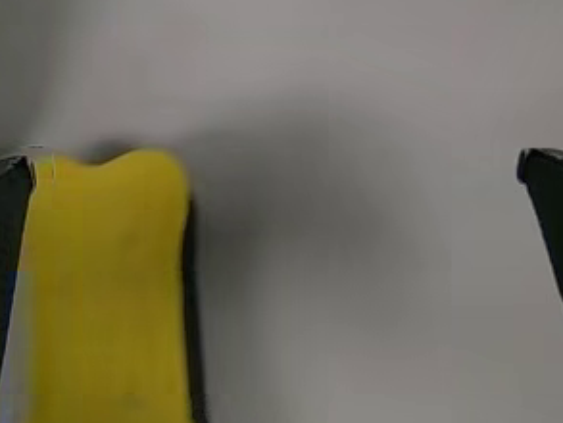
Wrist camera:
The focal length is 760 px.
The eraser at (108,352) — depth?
roughly 15 cm
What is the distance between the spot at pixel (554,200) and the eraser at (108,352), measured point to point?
roughly 9 cm
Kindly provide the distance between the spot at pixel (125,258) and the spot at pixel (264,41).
roughly 5 cm
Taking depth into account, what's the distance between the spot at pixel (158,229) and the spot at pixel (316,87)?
roughly 4 cm
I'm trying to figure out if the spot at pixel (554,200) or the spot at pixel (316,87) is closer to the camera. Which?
the spot at pixel (554,200)
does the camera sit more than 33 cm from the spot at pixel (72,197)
no
